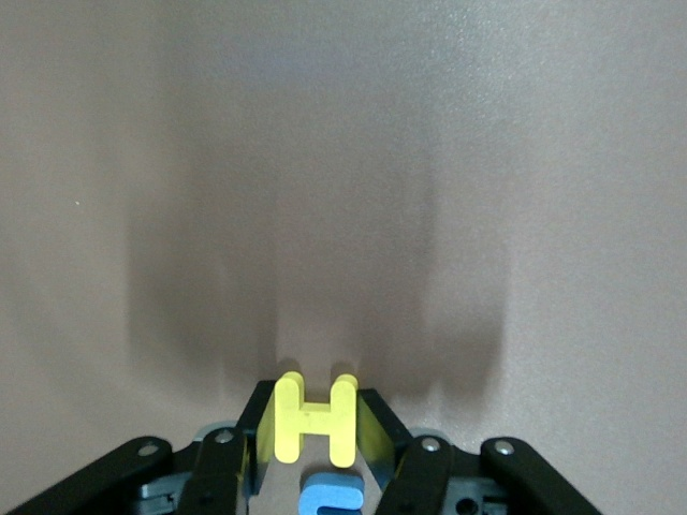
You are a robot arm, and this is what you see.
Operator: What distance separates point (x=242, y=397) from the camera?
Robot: Close to 16.0 cm.
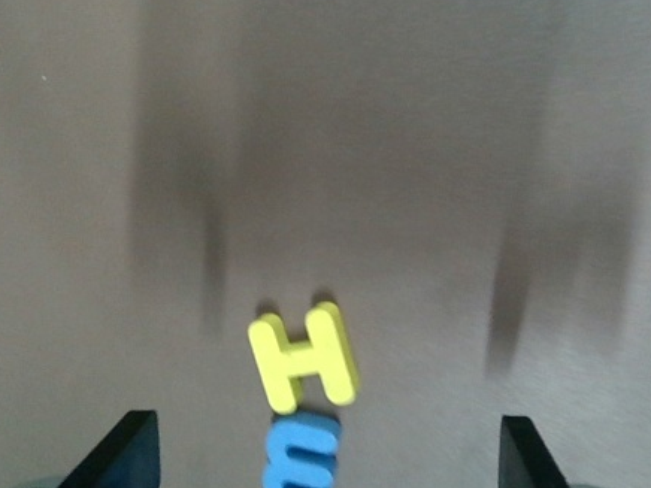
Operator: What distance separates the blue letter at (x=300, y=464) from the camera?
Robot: Close to 19.6 cm.
